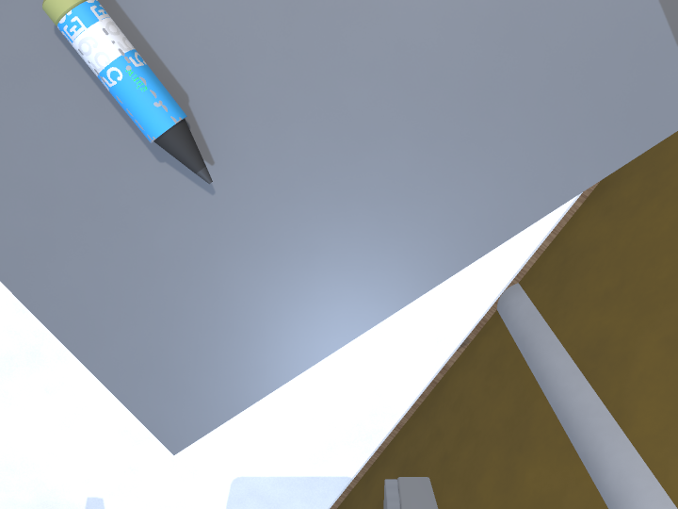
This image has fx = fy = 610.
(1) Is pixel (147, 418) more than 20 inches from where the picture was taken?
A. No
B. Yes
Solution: A.
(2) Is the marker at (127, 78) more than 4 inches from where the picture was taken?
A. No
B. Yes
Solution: B.
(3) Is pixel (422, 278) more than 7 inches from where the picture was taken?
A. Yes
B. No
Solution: A.
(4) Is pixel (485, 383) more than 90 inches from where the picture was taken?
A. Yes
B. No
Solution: B.
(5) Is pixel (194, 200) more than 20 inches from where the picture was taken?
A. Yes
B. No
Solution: B.
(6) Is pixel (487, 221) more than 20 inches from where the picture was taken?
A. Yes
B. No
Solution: B.
